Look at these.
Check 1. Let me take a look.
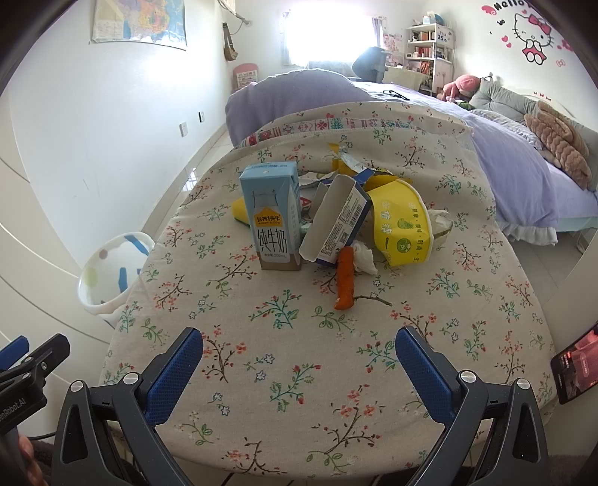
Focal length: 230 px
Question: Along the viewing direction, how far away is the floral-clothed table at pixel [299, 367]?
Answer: 19.3 centimetres

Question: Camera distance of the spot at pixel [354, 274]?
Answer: 26.2 centimetres

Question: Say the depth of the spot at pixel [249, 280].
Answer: 26.2 centimetres

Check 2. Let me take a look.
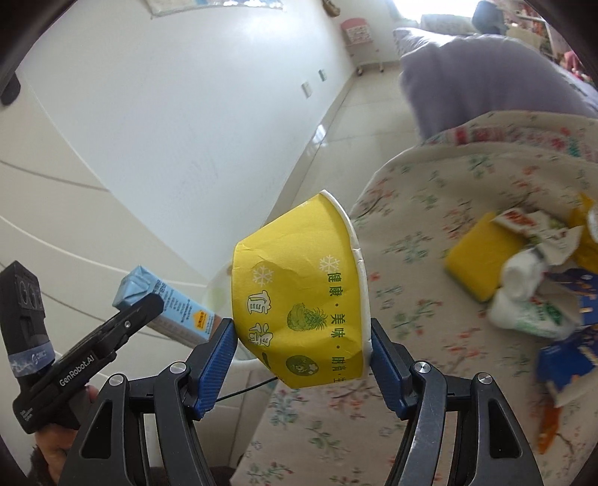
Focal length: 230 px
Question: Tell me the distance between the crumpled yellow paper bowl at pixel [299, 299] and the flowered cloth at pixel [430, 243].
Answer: 18.0 centimetres

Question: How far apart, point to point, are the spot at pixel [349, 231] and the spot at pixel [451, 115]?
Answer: 21.4 centimetres

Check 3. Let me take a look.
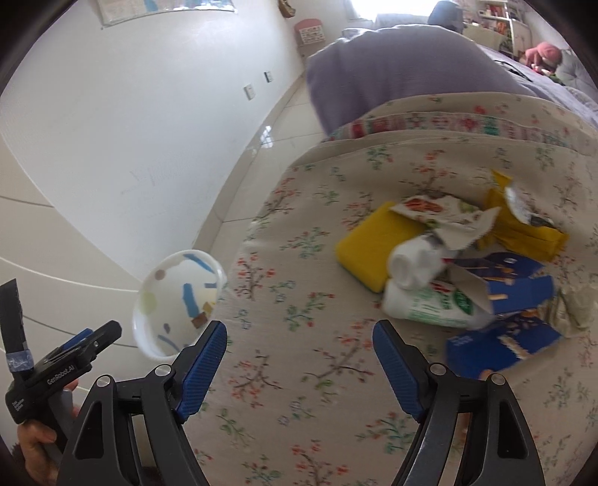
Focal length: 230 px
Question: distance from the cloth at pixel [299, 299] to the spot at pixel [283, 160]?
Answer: 92.6 centimetres

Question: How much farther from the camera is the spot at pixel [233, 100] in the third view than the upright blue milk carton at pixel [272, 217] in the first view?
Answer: 66.3 centimetres

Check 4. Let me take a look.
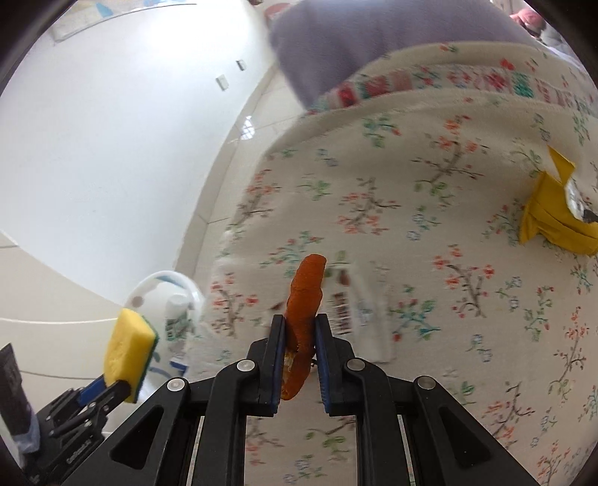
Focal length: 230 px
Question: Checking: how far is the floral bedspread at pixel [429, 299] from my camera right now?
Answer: 14.8 centimetres

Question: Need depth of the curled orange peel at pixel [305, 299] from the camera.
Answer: 11.1 centimetres

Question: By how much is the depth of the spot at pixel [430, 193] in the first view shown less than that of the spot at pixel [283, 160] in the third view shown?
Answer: 68.0 centimetres

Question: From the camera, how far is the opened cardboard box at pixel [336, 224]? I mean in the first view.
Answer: 22.0 centimetres

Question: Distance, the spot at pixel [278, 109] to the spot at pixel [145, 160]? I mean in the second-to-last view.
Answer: 120.7 centimetres

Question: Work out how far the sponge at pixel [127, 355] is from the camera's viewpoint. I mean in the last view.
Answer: 15.1 centimetres

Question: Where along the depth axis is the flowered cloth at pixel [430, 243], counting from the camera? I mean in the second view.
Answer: 21.7 centimetres

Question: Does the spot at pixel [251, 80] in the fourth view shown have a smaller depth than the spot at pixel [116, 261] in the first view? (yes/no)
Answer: no

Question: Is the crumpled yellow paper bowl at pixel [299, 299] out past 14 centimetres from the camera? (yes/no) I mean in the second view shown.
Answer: no

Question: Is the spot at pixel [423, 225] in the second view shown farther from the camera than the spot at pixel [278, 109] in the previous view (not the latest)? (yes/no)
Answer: no

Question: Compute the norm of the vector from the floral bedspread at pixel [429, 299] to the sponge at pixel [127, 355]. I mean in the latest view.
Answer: 25.6 centimetres

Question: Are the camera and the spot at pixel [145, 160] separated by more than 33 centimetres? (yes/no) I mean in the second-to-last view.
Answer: yes

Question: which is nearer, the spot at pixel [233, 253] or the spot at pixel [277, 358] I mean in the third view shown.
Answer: the spot at pixel [277, 358]

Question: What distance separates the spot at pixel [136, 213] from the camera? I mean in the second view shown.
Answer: 40.0 centimetres

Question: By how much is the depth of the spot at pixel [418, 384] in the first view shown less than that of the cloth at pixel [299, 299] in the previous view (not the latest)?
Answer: 15.5 centimetres

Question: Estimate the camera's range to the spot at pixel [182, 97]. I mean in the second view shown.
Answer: 43.9 centimetres

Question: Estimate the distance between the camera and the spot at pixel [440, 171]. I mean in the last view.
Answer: 14.6 centimetres

